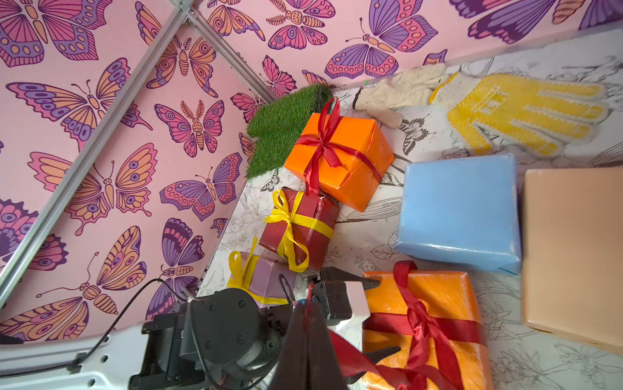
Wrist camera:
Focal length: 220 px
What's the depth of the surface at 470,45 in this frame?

45.8 centimeters from the camera.

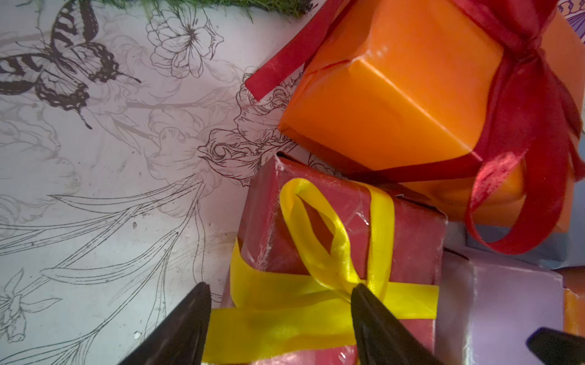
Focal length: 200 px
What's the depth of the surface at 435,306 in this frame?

13.9 centimeters from the camera.

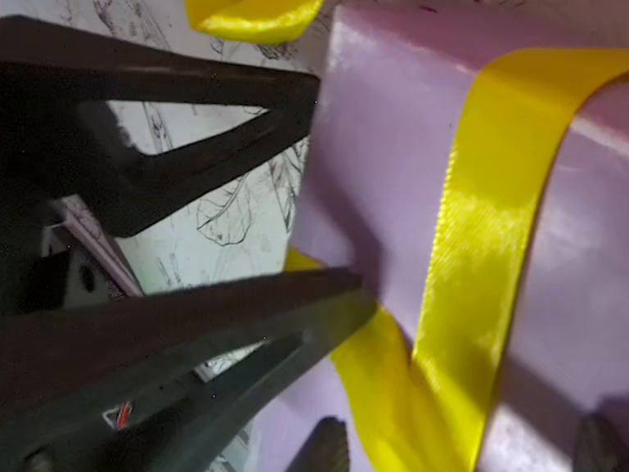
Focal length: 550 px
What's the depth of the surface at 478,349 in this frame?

10.4 centimeters from the camera.

